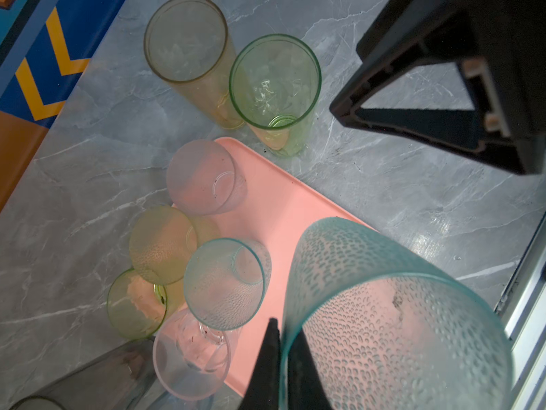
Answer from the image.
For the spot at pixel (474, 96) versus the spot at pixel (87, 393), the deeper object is the spot at pixel (87, 393).
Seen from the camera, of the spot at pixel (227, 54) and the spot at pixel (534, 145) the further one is the spot at pixel (227, 54).
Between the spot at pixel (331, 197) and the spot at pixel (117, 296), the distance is 11.5 inches.
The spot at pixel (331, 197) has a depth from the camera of 12.8 inches.
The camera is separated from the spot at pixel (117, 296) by 11.1 inches.
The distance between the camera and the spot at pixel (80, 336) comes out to 14.4 inches.
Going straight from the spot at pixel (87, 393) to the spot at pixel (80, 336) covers 7.0 inches.
